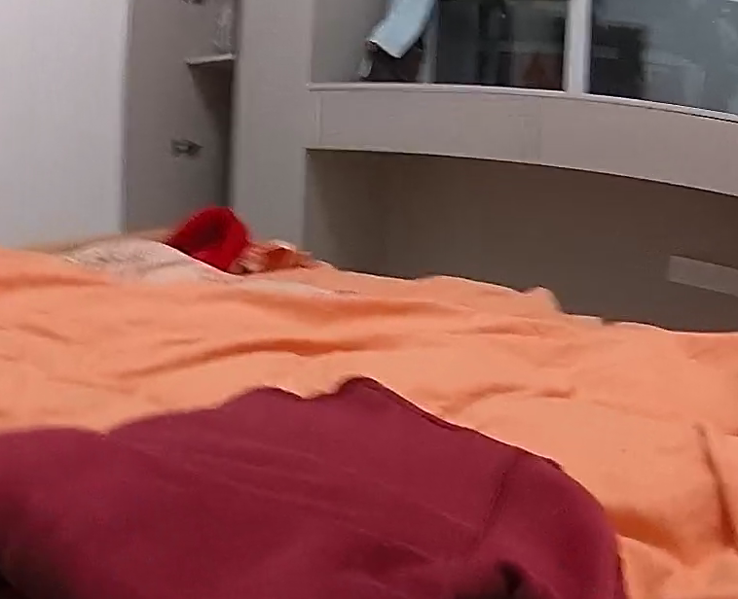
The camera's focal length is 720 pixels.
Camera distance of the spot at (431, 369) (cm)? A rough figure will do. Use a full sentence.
In this image, the depth of the spot at (431, 369) is roughly 58 cm.
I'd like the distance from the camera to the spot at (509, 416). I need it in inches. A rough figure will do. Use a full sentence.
The spot at (509, 416) appears at a camera distance of 19 in.
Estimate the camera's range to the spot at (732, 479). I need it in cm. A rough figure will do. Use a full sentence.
From the lens, the spot at (732, 479) is about 35 cm away.
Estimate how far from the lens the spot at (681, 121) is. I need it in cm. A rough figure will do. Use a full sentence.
Looking through the camera, the spot at (681, 121) is about 168 cm away.
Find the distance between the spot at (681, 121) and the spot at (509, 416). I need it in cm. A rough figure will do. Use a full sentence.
A straight line from the spot at (681, 121) to the spot at (509, 416) would be 149 cm long.
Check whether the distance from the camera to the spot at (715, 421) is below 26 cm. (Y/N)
N
